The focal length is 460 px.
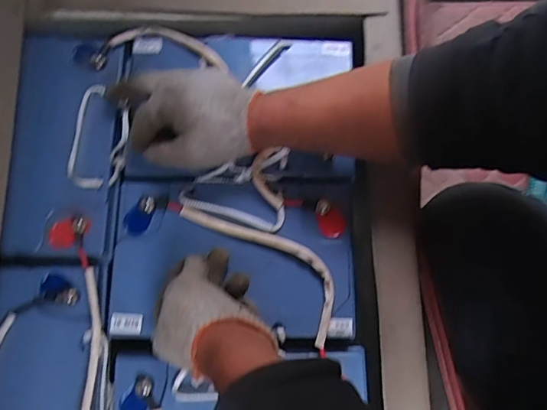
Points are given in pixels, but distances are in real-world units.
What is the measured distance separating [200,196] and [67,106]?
0.603 feet

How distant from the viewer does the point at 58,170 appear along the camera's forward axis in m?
0.50

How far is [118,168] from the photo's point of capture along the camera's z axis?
19.73 inches

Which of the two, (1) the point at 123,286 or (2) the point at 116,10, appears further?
(2) the point at 116,10

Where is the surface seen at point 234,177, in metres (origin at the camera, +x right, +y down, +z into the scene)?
(-0.042, -0.030, 0.492)

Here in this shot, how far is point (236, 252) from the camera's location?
473 mm

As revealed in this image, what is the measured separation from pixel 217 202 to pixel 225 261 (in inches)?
2.50

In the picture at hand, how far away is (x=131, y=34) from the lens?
1.732 ft

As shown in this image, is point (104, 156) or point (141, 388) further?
point (104, 156)

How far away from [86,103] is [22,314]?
0.758 ft

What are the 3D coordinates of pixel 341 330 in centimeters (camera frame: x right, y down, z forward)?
(6.8, 12.6, 45.9)

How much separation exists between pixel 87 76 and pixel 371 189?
1.117 ft

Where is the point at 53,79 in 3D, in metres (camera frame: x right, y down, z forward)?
(-0.250, -0.143, 0.520)

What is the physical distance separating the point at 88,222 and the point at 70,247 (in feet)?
0.10

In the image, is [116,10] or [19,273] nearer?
[19,273]

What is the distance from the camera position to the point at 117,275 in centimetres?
47.7

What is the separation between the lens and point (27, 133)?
1.666 ft

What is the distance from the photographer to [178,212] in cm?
48.2

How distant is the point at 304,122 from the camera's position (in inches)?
16.04

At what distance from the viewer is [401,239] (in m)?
0.44

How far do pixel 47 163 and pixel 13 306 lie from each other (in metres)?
0.15
